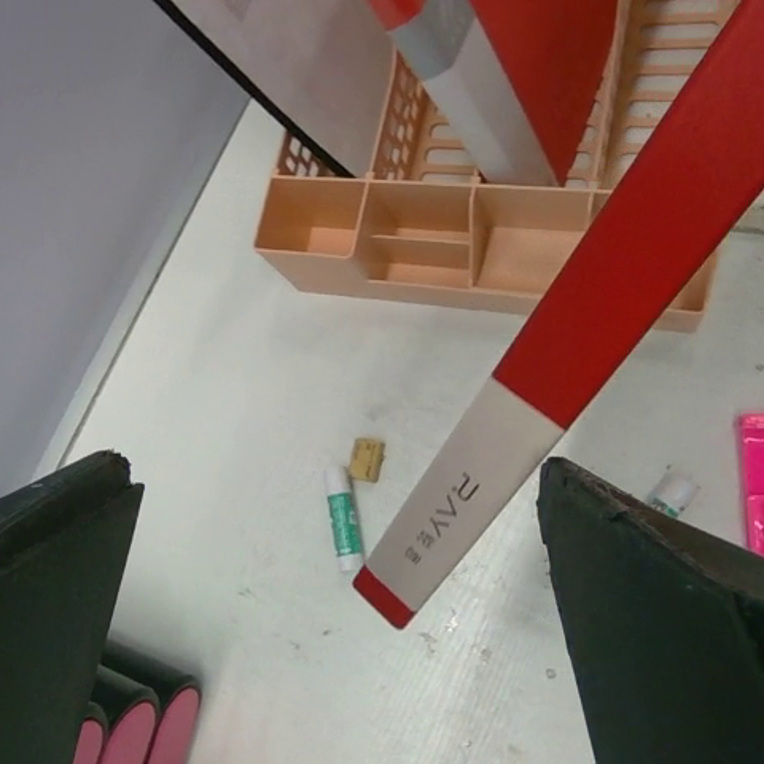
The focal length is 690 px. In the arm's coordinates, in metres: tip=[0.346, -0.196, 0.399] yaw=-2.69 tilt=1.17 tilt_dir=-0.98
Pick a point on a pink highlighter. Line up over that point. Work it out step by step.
Pink highlighter: at (760, 425)
Where the gripper would land: (515, 547)
Gap right in the picture ~ 0.168 m
Gap up in the picture ~ 0.079 m
Picture right, in the arm's axes = (cos(yaw), sin(yaw)) = (cos(-2.69), sin(-2.69)) = (-0.900, -0.436)
Picture up, in the arm's axes = (-sin(yaw), cos(yaw)) = (0.436, -0.900)
Move = gap right * picture right + gap up * picture up = 0.168 * (-0.900, -0.436) + 0.079 * (0.436, -0.900) = (-0.117, -0.144) m
Goal = tip + move = (0.346, -0.196) + (-0.117, -0.144) = (0.229, -0.340) m
Length of the move = sqrt((-0.117)**2 + (-0.144)**2) = 0.186 m
Lined up to begin with (within 0.02 m)? 0.186 >= 0.02, so no
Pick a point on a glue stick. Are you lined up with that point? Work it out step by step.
Glue stick: at (338, 481)
Where the gripper would land: (515, 547)
Gap right in the picture ~ -0.134 m
Gap up in the picture ~ 0.051 m
Picture right, in the arm's axes = (cos(yaw), sin(yaw)) = (cos(-2.69), sin(-2.69)) = (-0.900, -0.436)
Picture up, in the arm's axes = (-sin(yaw), cos(yaw)) = (0.436, -0.900)
Move = gap right * picture right + gap up * picture up = -0.134 * (-0.900, -0.436) + 0.051 * (0.436, -0.900) = (0.143, 0.013) m
Goal = tip + move = (0.346, -0.196) + (0.143, 0.013) = (0.489, -0.183) m
Length of the move = sqrt(0.143**2 + 0.013**2) = 0.144 m
Lined up (within 0.02 m)? 0.144 >= 0.02, so no
